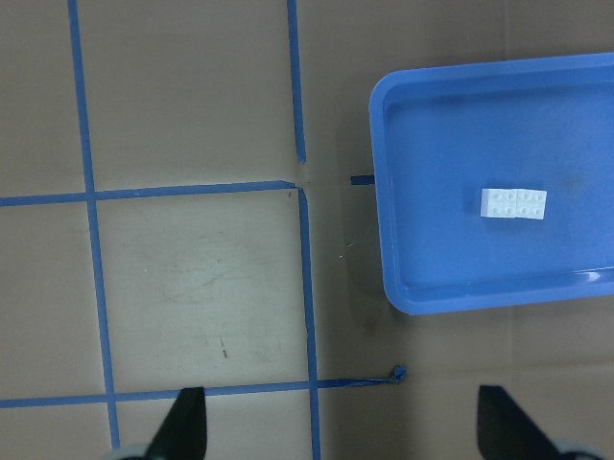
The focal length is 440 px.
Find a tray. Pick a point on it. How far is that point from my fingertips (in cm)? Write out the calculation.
Where the fingertips would meet: pixel (343, 390), depth ≈ 16.0 cm
Tray: pixel (459, 129), depth ≈ 50.8 cm
Ahead = object depth − fingertip depth = 50.8 − 16.0 = 34.8 cm
Right of the fingertips ≈ 15.7 cm
Down from the fingertips ≈ -17.2 cm
Straight-line distance = √(ahead² + right² + down²) = √(34.8² + 15.7² + (-17.2)²) = 41.9 cm
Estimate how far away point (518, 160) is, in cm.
51.3
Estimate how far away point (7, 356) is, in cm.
51.9
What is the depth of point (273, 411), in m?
0.533
